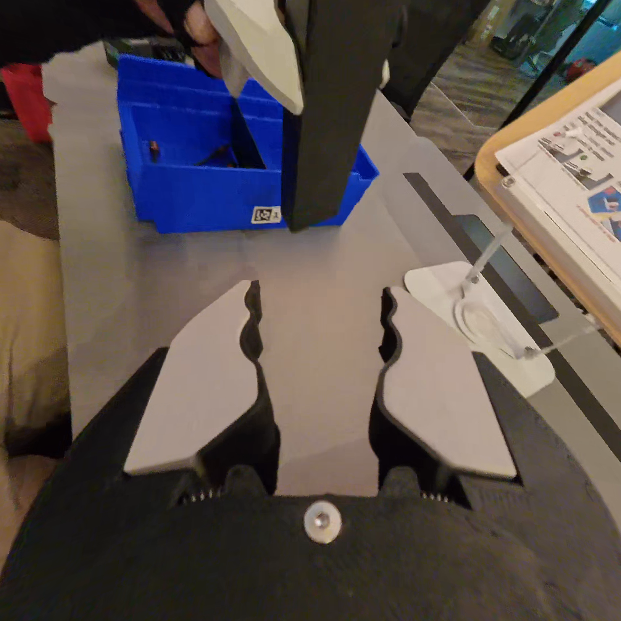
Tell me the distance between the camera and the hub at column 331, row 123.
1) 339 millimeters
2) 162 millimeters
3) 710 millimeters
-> 2
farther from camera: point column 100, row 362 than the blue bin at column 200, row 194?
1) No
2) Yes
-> 1
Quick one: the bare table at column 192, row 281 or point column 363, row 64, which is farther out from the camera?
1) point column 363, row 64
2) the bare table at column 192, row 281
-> 2
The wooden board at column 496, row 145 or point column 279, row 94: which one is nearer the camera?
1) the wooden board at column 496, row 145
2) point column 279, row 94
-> 2
